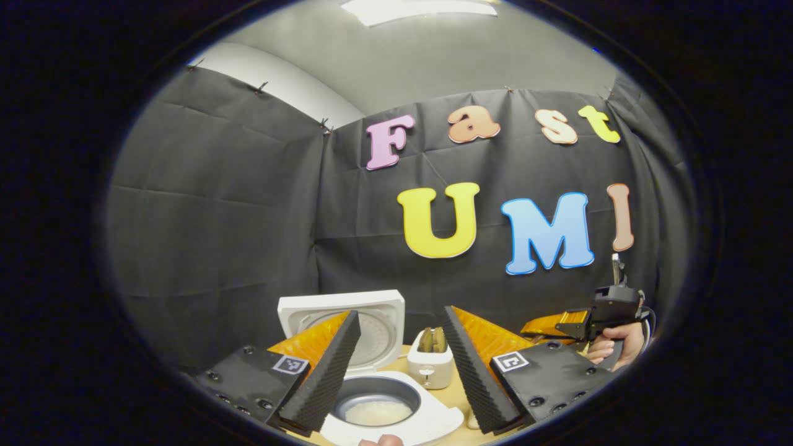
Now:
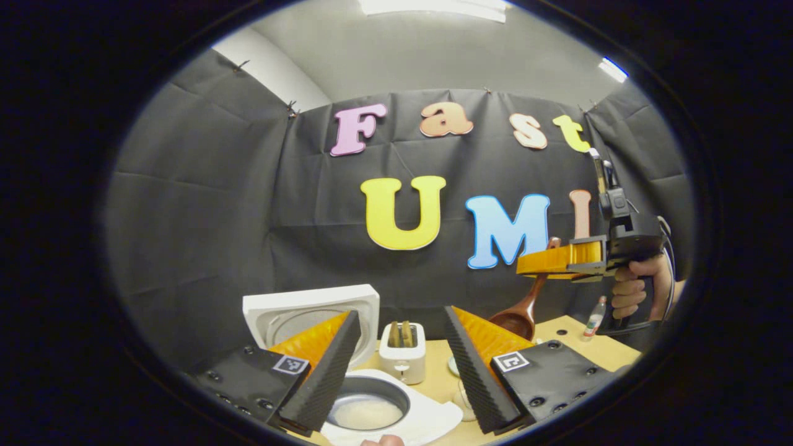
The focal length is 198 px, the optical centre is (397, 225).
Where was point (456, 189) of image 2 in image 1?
[491, 194]
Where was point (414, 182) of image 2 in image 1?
[448, 190]
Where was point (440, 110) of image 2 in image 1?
[465, 115]
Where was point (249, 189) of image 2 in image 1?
[293, 205]
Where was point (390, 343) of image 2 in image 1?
[420, 348]
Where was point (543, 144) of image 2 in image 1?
[573, 138]
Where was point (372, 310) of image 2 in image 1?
[397, 314]
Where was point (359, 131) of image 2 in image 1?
[391, 144]
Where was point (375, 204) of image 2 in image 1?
[412, 214]
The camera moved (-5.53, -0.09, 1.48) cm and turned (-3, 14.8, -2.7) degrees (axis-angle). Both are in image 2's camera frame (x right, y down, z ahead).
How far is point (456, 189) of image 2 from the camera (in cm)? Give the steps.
Same point in image 1: (491, 194)
Lens distortion: too large to triangulate
Depth ≈ 76.5 cm
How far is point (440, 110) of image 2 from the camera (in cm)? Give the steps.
Same point in image 1: (465, 115)
Lens distortion: too large to triangulate
Depth ≈ 83.2 cm
